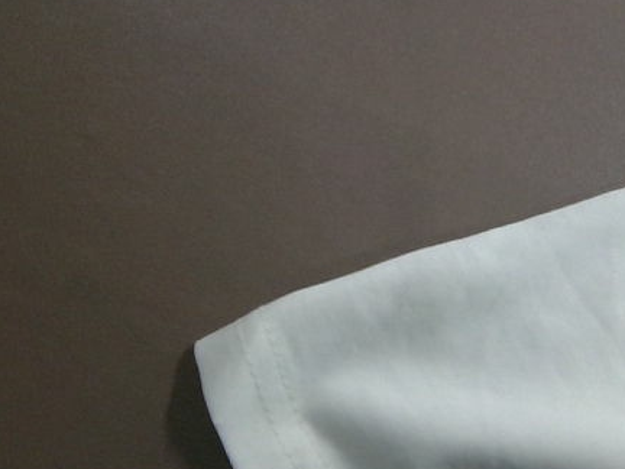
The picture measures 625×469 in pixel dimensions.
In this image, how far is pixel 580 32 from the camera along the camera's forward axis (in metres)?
0.182

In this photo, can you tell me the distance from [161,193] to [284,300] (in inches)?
1.70

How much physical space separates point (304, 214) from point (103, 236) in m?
0.051

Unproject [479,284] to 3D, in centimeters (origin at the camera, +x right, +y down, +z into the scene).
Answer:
(4.2, 1.2, 16.7)

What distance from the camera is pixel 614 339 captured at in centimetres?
16.4

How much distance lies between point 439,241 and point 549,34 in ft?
0.221

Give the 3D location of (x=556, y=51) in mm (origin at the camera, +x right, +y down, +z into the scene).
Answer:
(68, -51, 181)

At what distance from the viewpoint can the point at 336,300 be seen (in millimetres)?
166

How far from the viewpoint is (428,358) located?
16.3 cm

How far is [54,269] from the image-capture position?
0.172 meters

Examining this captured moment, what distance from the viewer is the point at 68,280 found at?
172mm

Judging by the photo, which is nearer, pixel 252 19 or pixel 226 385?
pixel 226 385

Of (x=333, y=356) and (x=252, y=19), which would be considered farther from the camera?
(x=252, y=19)

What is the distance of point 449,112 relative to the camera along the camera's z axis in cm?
17.8

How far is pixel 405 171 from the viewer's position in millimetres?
175

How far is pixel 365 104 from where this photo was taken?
179mm

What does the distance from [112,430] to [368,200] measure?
8.3 centimetres

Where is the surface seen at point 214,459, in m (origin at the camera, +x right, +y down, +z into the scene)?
(-0.023, 0.053, 0.163)

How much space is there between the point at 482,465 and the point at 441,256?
1.94 inches
